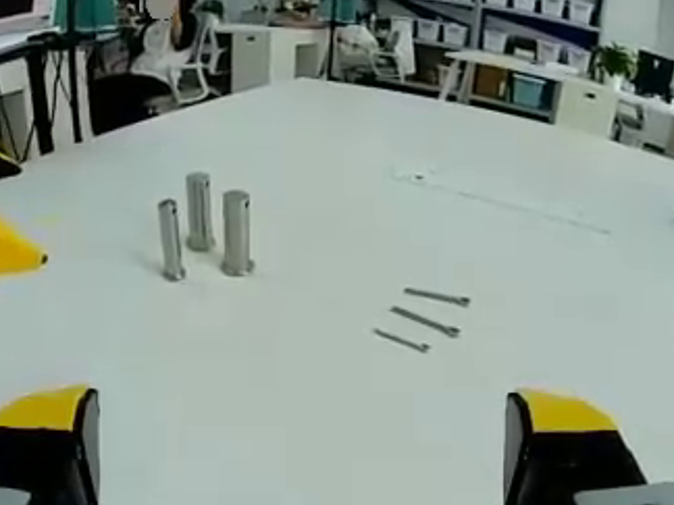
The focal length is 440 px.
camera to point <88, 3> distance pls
1.38 meters.

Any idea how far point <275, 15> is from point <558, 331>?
4.76 meters.

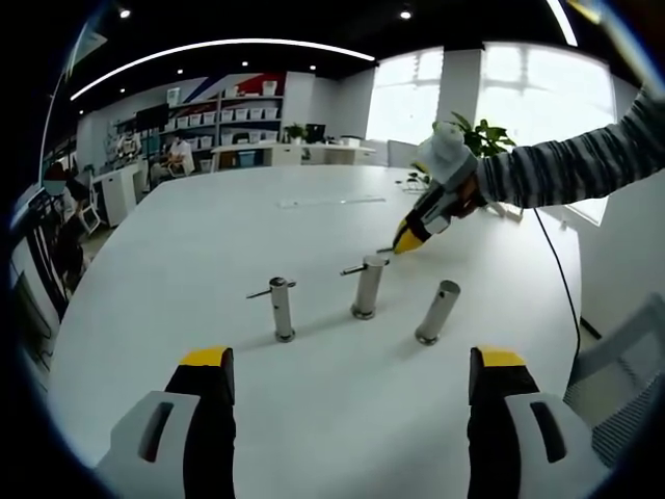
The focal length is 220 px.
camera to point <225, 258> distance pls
0.28 meters.

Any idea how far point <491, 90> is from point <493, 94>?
0.05 meters.

